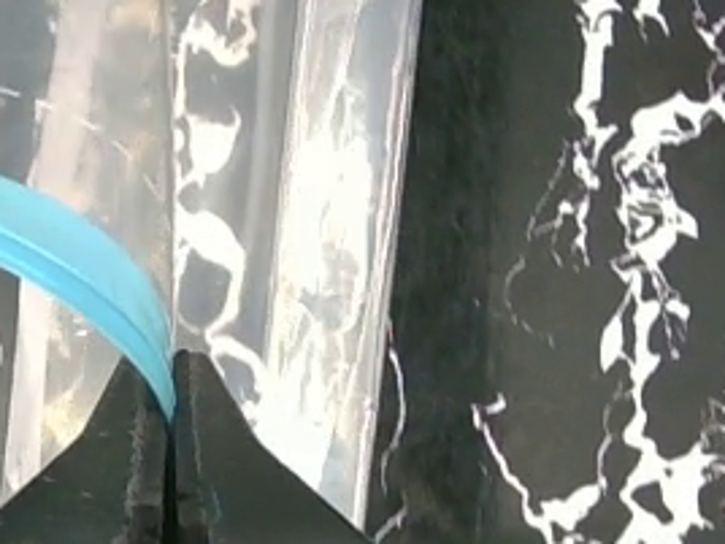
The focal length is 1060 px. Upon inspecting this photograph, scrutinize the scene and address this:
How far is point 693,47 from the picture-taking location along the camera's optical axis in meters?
0.332

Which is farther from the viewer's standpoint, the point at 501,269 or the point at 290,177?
the point at 501,269

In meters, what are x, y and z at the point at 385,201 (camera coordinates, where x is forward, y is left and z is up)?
(0.317, -0.006, 0.021)

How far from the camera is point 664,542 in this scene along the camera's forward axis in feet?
1.184

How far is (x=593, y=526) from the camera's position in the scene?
1.161ft

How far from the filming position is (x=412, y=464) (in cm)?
33.5

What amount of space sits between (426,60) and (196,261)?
3.48 inches

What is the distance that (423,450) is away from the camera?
33.5cm

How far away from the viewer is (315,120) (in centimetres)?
30.8

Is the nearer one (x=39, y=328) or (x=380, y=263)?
(x=39, y=328)

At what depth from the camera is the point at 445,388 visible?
0.333 metres

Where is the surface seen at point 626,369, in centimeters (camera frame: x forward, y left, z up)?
(34.6, -8.0, -3.0)

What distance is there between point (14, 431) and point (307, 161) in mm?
117

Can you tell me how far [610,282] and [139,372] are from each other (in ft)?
0.767

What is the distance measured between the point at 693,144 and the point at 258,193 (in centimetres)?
13.3

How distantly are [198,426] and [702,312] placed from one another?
26.6cm

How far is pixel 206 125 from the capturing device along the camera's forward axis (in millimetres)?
300

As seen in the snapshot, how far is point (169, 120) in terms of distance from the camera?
0.971ft

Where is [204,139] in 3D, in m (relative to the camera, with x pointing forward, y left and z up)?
(0.301, 0.046, 0.038)

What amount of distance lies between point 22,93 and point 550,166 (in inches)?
6.15

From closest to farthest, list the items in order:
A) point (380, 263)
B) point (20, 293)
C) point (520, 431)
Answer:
point (20, 293)
point (380, 263)
point (520, 431)

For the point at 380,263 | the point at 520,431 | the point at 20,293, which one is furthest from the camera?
the point at 520,431
